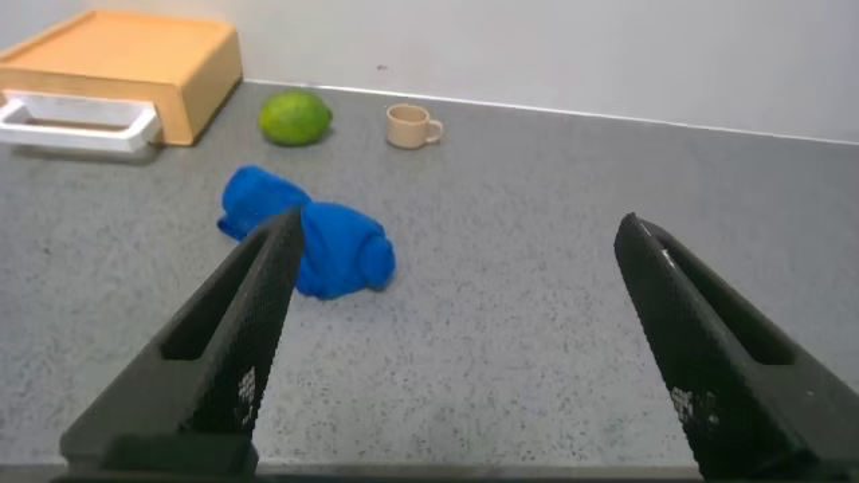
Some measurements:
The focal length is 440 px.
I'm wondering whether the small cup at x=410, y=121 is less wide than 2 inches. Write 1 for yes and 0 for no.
0
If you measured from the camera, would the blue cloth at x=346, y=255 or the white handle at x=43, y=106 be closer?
blue cloth
